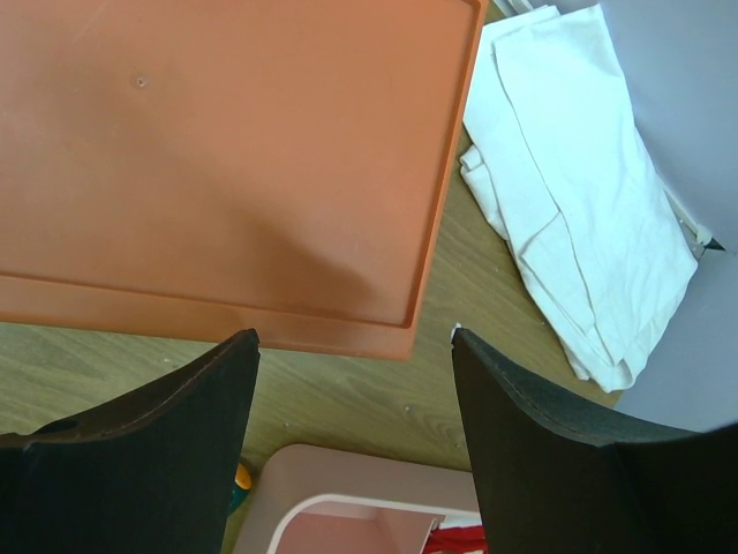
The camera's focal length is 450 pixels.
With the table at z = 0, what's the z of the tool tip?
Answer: The tips are 17.6 centimetres up.
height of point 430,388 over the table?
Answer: Its height is 0.0 centimetres.
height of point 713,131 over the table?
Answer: Its height is 6.2 centimetres.
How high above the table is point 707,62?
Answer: It's 8.5 centimetres up.
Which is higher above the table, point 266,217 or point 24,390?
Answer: It's point 266,217.
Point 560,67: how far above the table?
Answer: It's 1.7 centimetres up.
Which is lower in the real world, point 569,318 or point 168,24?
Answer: It's point 569,318.
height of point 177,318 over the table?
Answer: It's 14.5 centimetres up.
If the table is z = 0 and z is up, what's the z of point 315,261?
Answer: Its height is 14.4 centimetres.
